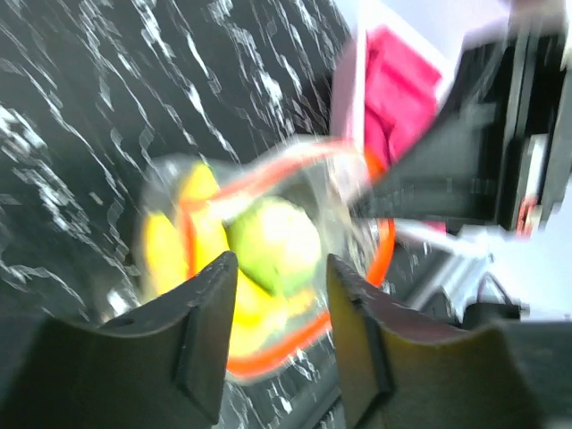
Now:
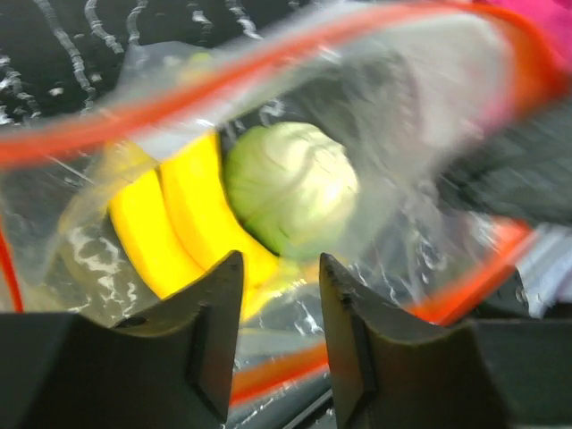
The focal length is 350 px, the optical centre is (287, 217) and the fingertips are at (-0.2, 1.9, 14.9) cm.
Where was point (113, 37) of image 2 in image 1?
[130, 154]
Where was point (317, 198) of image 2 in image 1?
[295, 247]
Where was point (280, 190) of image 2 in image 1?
[270, 243]
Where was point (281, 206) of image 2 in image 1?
[272, 255]
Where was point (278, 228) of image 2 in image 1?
[272, 269]
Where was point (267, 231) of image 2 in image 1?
[264, 273]
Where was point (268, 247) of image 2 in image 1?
[265, 287]
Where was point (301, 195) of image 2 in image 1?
[285, 245]
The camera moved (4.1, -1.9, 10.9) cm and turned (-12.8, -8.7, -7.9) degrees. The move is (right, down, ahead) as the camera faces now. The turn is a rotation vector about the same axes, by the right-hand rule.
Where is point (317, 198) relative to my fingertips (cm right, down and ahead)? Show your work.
Match in image 1: (295, 247)
Lens distortion: small
Without the rotation = (295, 247) rotated by (12.8, 8.7, 7.9) degrees = (350, 173)
Disparity in x = 350 - 317 = 33 px
Pixels from centre = 350 - 287 = 63 px
Depth = (focal length × move right - pixels from centre × move ahead) / disparity = (350 × 4.1 - 63 × 10.9) / 33 = (1435 - 686.7) / 33 = 748.3 / 33 = 22.7 cm
Right of the camera = (x - centre x) × depth / focal length = (317 - 287) × 22.7 / 350 = 1.9 cm
Down from the camera = (y - centre y) × depth / focal length = (198 - 217) × 22.7 / 350 = -1.2 cm
From the fingertips = (right, down, depth) - fingertips = (1.9, -1.2, 22.7) - (-0.2, 1.9, 14.9) = (2.1, -3.1, 7.8) cm
Would the fingertips close on that exact spot? no
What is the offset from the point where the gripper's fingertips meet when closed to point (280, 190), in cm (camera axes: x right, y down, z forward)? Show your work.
Match in image 1: (270, 243)
Lens distortion: small
Without the rotation = (270, 243) rotated by (12.8, 8.7, 7.9) degrees = (325, 166)
Disparity in x = 325 - 280 = 45 px
Pixels from centre = 325 - 287 = 38 px
Depth = (focal length × move right - pixels from centre × move ahead) / disparity = (350 × 4.1 - 38 × 10.9) / 45 = (1435 - 414.2) / 45 = 1020.8 / 45 = 22.7 cm
Right of the camera = (x - centre x) × depth / focal length = (280 - 287) × 22.7 / 350 = -0.5 cm
Down from the camera = (y - centre y) × depth / focal length = (190 - 217) × 22.7 / 350 = -1.8 cm
From the fingertips = (right, down, depth) - fingertips = (-0.5, -1.8, 22.7) - (-0.2, 1.9, 14.9) = (-0.3, -3.7, 7.8) cm
Would the fingertips close on that exact spot? no
